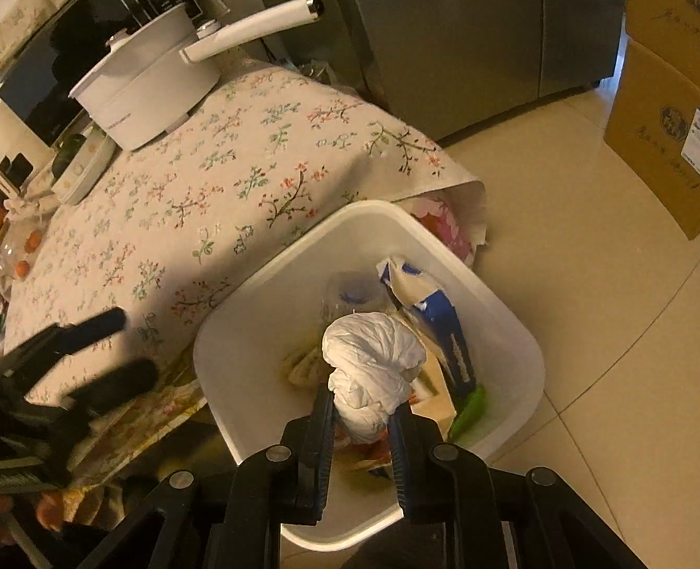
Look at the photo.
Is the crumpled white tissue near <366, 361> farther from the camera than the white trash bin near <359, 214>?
No
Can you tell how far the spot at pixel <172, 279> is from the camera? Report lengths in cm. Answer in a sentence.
From where the picture was taken, the spot at pixel <172, 279> is about 23.6 cm away.
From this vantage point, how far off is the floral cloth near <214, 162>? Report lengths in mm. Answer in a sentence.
The floral cloth near <214, 162> sits 302 mm from the camera.
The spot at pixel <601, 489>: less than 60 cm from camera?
Yes
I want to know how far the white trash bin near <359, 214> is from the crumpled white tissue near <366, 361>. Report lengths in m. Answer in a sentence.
Taking depth into account, the white trash bin near <359, 214> and the crumpled white tissue near <366, 361> are 0.187 m apart.
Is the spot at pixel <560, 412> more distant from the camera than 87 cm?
No
